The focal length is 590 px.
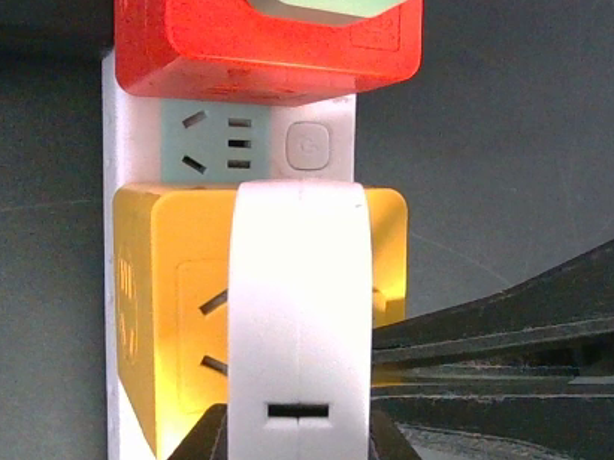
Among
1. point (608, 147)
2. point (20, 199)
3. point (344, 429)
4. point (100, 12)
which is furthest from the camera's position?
point (608, 147)

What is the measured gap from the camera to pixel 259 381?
0.08 metres

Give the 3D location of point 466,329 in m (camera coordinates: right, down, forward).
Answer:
(0.030, 0.019, 0.111)

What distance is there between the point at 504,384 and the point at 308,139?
10.1 cm

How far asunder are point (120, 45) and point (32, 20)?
0.080 feet

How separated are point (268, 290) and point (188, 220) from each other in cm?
4.2

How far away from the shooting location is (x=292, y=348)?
0.08 meters

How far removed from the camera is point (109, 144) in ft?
0.57

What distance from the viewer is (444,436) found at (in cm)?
10.7

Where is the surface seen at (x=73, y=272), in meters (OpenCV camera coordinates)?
(-0.075, 0.014, 0.188)

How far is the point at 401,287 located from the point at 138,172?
0.268 ft

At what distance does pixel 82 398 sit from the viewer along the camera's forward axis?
0.19 m

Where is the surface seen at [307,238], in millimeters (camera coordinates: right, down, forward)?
(0, 1, 79)

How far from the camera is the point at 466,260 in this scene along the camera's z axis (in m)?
0.26

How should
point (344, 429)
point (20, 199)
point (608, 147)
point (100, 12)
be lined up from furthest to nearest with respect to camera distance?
1. point (608, 147)
2. point (20, 199)
3. point (100, 12)
4. point (344, 429)

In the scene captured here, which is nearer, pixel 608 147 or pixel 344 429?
pixel 344 429

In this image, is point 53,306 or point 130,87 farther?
point 53,306

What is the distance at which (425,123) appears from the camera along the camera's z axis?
245 millimetres

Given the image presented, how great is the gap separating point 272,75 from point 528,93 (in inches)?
7.13

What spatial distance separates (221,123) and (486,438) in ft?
0.38

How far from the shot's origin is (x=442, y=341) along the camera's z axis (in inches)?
4.40

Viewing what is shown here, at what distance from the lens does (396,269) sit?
136mm

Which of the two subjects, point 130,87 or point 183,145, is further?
point 183,145
